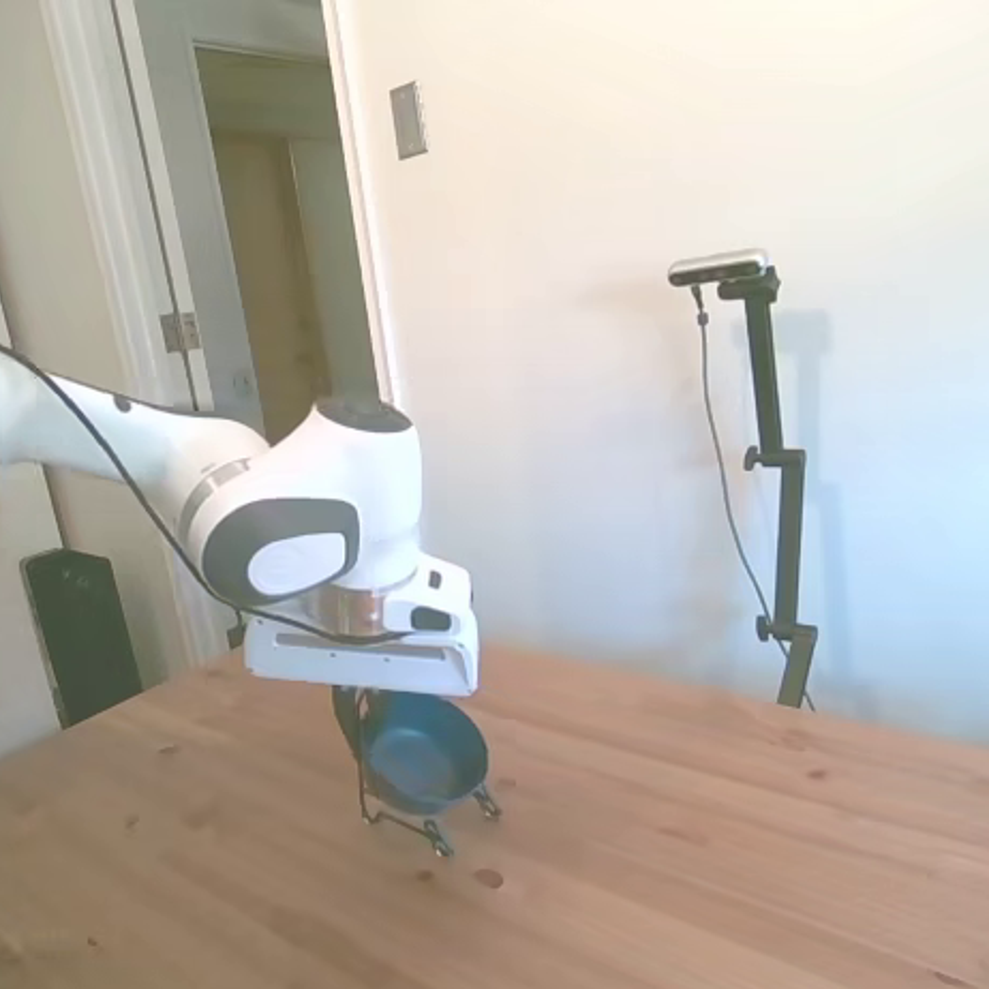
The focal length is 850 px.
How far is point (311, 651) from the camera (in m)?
0.702
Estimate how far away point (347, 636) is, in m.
0.674
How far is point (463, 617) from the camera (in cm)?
65.9
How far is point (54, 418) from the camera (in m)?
0.555
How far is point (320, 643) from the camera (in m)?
0.700
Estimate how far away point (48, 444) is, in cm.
56.3
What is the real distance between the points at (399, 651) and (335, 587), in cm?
9.5
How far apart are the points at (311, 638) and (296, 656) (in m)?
0.022
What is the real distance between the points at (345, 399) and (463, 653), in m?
0.225
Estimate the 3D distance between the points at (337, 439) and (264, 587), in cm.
11.1
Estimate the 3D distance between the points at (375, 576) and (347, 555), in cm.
4.7
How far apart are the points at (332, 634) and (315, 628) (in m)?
0.016
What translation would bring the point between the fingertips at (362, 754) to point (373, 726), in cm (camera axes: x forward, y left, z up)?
-3.4, -1.3, 3.4
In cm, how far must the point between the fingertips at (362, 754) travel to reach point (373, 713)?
6.5
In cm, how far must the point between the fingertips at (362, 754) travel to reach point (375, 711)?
6.8
